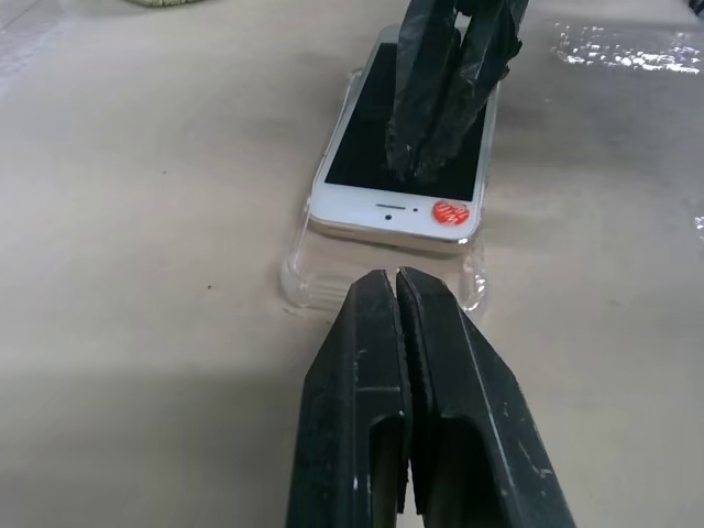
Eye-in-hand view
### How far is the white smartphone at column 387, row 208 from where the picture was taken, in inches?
5.3

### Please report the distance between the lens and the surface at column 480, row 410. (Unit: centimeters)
5.8

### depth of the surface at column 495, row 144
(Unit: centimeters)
17.2

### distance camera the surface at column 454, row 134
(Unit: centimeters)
13.0

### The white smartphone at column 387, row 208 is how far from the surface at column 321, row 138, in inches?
2.1

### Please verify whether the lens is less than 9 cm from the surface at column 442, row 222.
No

